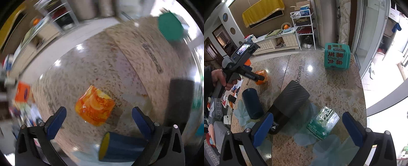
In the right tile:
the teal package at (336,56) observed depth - 10.0 in
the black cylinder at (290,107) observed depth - 8.5 in
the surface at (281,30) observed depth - 59.1 in
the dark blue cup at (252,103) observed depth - 10.1 in
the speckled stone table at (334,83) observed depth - 11.8 in
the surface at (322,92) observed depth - 11.5 in
